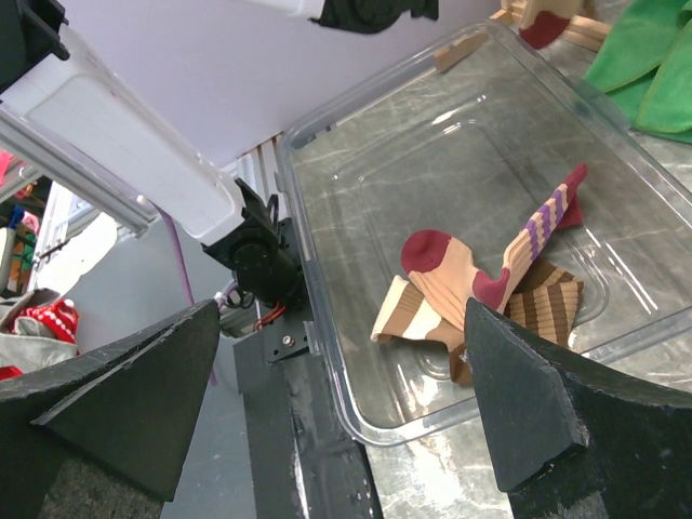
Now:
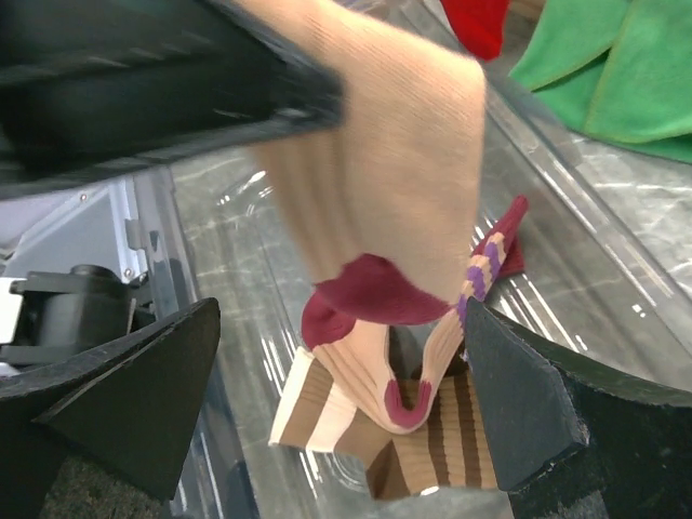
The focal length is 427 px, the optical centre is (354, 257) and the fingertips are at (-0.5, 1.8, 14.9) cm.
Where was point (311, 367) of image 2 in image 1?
[406, 288]
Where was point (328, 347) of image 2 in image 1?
[421, 275]
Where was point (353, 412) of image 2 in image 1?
[439, 320]
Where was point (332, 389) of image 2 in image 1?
[423, 303]
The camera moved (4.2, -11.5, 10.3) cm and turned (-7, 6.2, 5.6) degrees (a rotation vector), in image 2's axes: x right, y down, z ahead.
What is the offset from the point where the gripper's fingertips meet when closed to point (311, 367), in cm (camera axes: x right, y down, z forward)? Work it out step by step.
Same point in image 1: (406, 288)
Lens distortion: small
Corrected for the turn = (406, 288) rotated by (7, -6.2, -5.6) degrees = (360, 233)
Disparity in y = 233 - 367 = -134 px
Pixels from centre = 233 - 257 = -24 px
Depth = (focal length · move down - pixels from centre · move ahead) / disparity = (427 · (-11.5) - (-24) · 10.3) / (-134) = (-4910.5 - (-247.2)) / (-134) = -4663.3 / (-134) = 34.8 cm
Right of the camera = (x - centre x) · depth / focal length = (311 - 354) · 34.8 / 427 = -3.5 cm
Down from the camera = (y - centre y) · depth / focal length = (367 - 257) · 34.8 / 427 = 9.0 cm
Offset = (right, down, depth) - fingertips = (-3.5, 9.0, 34.8) - (-0.5, 1.8, 14.9) = (-3.0, 7.2, 19.9) cm
Between the fingers? no
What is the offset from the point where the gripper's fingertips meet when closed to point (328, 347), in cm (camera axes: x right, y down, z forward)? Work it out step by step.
Same point in image 1: (421, 275)
Lens distortion: small
Corrected for the turn = (421, 275) rotated by (7, -6.2, -5.6) degrees = (373, 219)
Disparity in y = 219 - 347 = -128 px
Pixels from centre = 219 - 257 = -38 px
Depth = (focal length · move down - pixels from centre · move ahead) / disparity = (427 · (-11.5) - (-38) · 10.3) / (-128) = (-4910.5 - (-391.4)) / (-128) = -4519.1 / (-128) = 35.3 cm
Right of the camera = (x - centre x) · depth / focal length = (328 - 354) · 35.3 / 427 = -2.1 cm
Down from the camera = (y - centre y) · depth / focal length = (347 - 257) · 35.3 / 427 = 7.4 cm
Offset = (right, down, depth) - fingertips = (-2.1, 7.4, 35.3) - (-0.5, 1.8, 14.9) = (-1.6, 5.6, 20.4) cm
Between the fingers? no
